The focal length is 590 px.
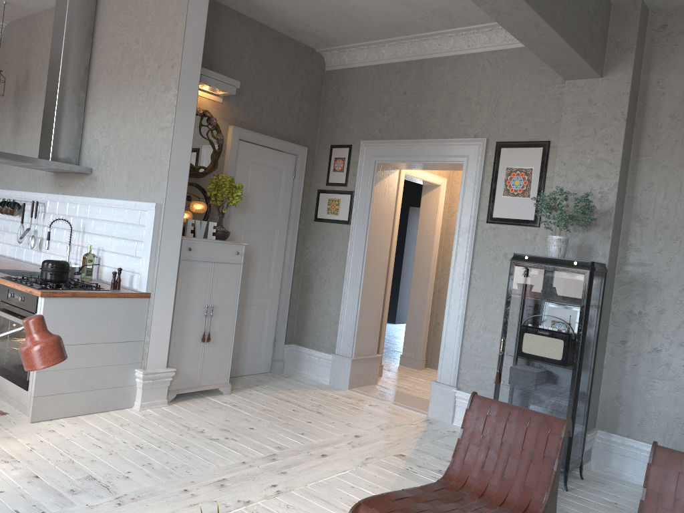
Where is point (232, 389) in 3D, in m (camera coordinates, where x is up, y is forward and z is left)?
(-1.17, 5.18, 1.18)

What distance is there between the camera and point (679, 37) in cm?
408

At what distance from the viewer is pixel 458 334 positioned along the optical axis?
4969 millimetres

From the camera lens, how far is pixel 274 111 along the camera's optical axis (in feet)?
18.5

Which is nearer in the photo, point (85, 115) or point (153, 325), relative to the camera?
point (153, 325)

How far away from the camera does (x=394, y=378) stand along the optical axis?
641 centimetres

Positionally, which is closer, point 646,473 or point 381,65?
point 646,473

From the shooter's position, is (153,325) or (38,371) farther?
(153,325)

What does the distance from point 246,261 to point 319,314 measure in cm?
95

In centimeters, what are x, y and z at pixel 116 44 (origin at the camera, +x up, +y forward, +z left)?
(175, 489, 207)

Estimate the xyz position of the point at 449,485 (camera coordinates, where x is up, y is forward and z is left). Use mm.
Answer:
(-1079, 2782, -384)

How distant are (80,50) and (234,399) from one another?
3241 mm

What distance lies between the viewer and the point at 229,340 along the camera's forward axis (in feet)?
16.3

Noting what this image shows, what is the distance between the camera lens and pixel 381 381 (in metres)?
6.21

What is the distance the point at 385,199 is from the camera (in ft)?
19.1

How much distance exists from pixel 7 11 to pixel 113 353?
13.3 feet

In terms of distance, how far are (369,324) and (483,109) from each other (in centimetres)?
229

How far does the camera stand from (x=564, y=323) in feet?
12.5

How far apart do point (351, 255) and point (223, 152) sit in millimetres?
1527

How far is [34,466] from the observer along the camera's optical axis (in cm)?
317

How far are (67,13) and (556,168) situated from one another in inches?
164

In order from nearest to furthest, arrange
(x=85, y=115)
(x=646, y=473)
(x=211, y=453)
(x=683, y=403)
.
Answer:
(x=646, y=473)
(x=211, y=453)
(x=683, y=403)
(x=85, y=115)

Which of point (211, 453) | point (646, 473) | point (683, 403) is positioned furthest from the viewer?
point (683, 403)
